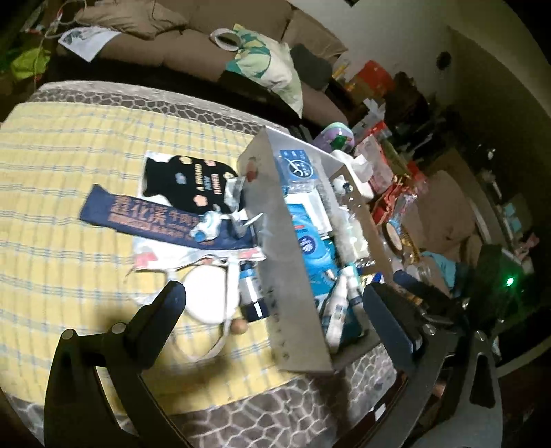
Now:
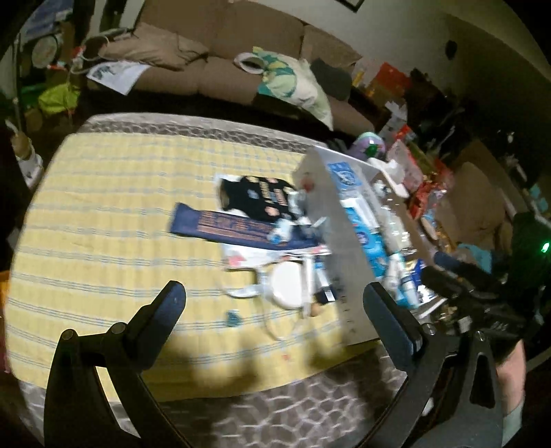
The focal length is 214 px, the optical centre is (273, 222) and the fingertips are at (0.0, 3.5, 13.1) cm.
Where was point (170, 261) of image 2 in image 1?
[77, 254]
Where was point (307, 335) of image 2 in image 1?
[228, 356]
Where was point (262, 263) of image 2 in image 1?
[177, 265]
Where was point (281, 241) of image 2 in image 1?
[206, 238]
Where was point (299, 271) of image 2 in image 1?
[224, 278]
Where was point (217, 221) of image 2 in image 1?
[132, 209]
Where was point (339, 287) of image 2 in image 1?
[272, 301]
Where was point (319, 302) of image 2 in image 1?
[246, 317]
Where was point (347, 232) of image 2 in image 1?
[288, 235]
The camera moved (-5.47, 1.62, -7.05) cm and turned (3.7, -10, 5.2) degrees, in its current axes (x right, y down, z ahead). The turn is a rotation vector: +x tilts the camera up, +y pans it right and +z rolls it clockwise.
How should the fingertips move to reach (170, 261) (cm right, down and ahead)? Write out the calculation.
Match in image 1: (77, 254)
Lens distortion: too large to triangulate
Estimated depth ≈ 28.5 cm
Right of the camera ≈ -15.2 cm
Down from the camera ≈ 5.6 cm
From the fingertips = (right, down, depth) - fingertips = (-15.2, 5.6, 28.5) - (0.0, 3.5, 13.1) = (-15.2, 2.1, 15.4) cm
If I closed now, would that point be between the fingertips? no
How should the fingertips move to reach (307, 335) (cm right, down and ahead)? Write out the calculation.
Match in image 1: (228, 356)
Lens distortion: too large to triangulate
Estimated depth ≈ 30.2 cm
Right of the camera ≈ 5.3 cm
Down from the camera ≈ 17.9 cm
From the fingertips = (right, down, depth) - fingertips = (5.3, 17.9, 30.2) - (0.0, 3.5, 13.1) = (5.3, 14.4, 17.1) cm
If I closed now, would that point be between the fingertips? no
